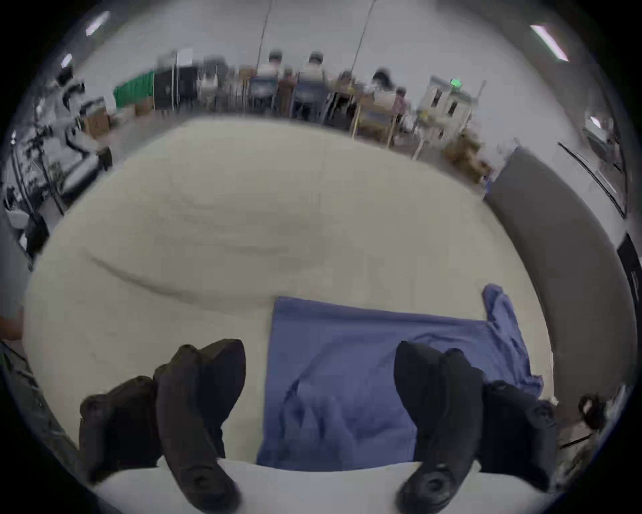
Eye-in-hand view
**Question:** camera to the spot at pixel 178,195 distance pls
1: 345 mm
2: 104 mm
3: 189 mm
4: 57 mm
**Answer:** 1

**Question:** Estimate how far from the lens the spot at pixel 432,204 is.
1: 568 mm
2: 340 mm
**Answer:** 1

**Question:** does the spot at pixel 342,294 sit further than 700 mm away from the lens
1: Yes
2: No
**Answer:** 2

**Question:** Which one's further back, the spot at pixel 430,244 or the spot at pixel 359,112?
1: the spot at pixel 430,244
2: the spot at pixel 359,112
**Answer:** 2

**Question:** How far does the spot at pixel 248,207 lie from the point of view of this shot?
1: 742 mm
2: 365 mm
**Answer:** 2

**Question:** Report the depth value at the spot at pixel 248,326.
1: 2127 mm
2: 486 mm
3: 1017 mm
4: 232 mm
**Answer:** 4

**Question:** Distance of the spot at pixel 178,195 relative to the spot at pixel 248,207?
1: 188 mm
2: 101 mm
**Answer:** 1

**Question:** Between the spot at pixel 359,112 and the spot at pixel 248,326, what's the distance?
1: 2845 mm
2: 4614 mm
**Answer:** 1

